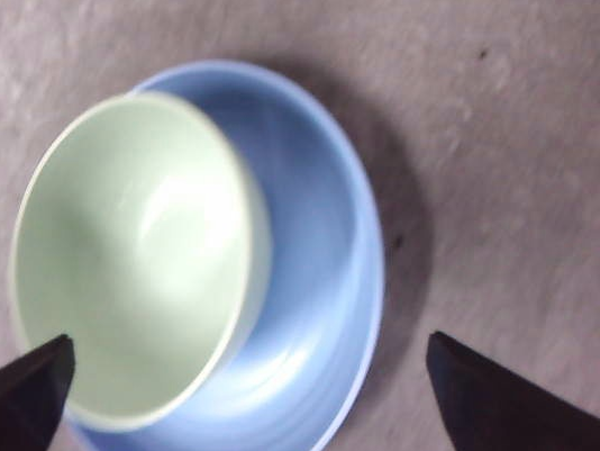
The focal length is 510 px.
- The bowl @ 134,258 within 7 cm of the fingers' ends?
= No.
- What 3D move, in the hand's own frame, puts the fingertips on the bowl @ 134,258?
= 6.5 cm to the left, then 4.6 cm down, then 15.3 cm forward.
